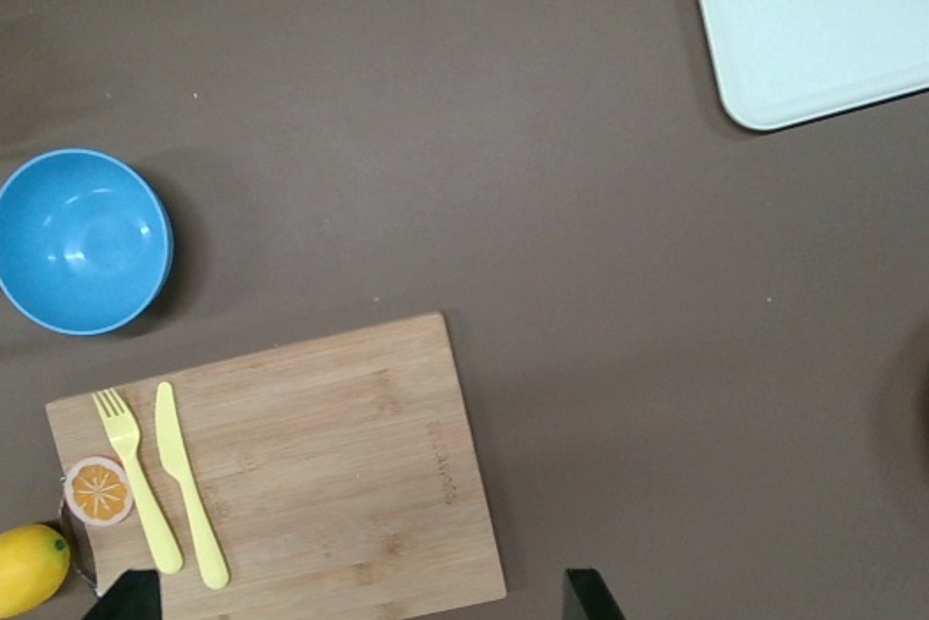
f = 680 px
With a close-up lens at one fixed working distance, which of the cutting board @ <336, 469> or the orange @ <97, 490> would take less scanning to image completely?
The orange.
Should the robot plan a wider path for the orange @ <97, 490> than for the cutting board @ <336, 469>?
No.
